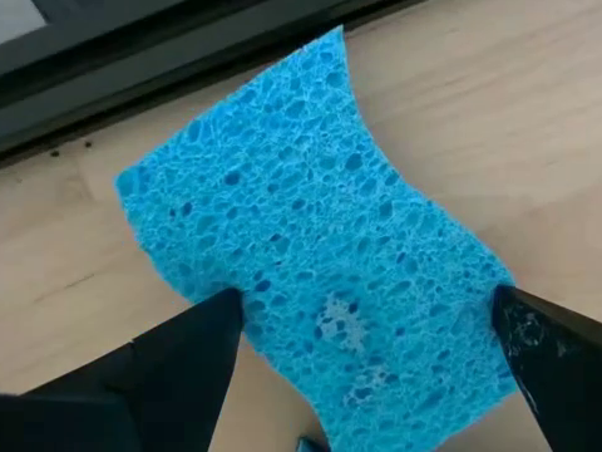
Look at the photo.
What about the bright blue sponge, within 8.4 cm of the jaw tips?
Yep.

